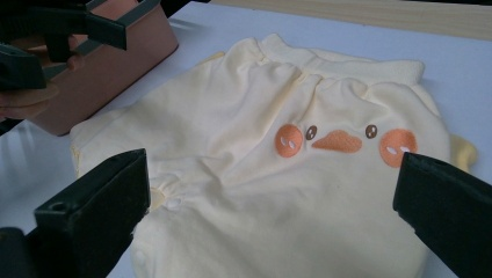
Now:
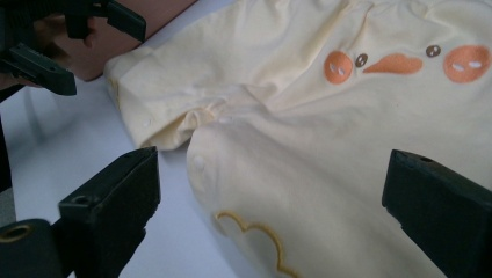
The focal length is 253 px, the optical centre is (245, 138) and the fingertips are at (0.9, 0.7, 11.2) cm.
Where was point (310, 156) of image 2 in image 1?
[249, 249]
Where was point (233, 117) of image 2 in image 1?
[182, 200]
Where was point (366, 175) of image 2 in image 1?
[299, 271]
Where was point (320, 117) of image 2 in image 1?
[267, 198]
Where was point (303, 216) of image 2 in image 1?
out of view
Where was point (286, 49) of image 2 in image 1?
[241, 120]
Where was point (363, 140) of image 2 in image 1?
[302, 228]
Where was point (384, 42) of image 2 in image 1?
[330, 117]
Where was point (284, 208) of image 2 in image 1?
out of view
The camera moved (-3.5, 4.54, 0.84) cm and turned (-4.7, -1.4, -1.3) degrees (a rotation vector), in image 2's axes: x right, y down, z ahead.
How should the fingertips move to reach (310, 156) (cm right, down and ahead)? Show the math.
Same point in image 1: (249, 249)
Lens distortion: small
With the camera's turn undone = (249, 249) rotated by (4.7, 1.4, 1.3) degrees = (253, 225)
Parallax in y = 225 - 156 = 69 px
Pixels from centre = 225 - 138 = 87 px
Depth = (focal length × move down - pixels from centre × move ahead) / parallax = (253 × 4.54 - 87 × 0.84) / 69 = (1148.62 - 73.08) / 69 = 1075.54 / 69 = 15.6 cm
Right of the camera = (x - centre x) × depth / focal length = (310 - 245) × 15.6 / 253 = 4.0 cm
Down from the camera = (y - centre y) × depth / focal length = (156 - 138) × 15.6 / 253 = 1.1 cm
From the fingertips = (right, down, depth) - fingertips = (4.0, 1.1, 15.6) - (0.9, 0.7, 11.2) = (3.1, 0.4, 4.4) cm
Between the fingers? no
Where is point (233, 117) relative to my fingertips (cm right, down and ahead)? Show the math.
Same point in image 1: (182, 200)
Lens distortion: small
With the camera's turn undone = (182, 200) rotated by (4.7, 1.4, 1.3) degrees = (188, 177)
Parallax in y = 177 - 117 = 60 px
Pixels from centre = 177 - 138 = 39 px
Depth = (focal length × move down - pixels from centre × move ahead) / parallax = (253 × 4.54 - 39 × 0.84) / 60 = (1148.62 - 32.76) / 60 = 1115.86 / 60 = 18.6 cm
Right of the camera = (x - centre x) × depth / focal length = (233 - 245) × 18.6 / 253 = -0.9 cm
Down from the camera = (y - centre y) × depth / focal length = (117 - 138) × 18.6 / 253 = -1.5 cm
From the fingertips = (right, down, depth) - fingertips = (-0.9, -1.5, 18.6) - (0.9, 0.7, 11.2) = (-1.8, -2.2, 7.4) cm
Between the fingers? no
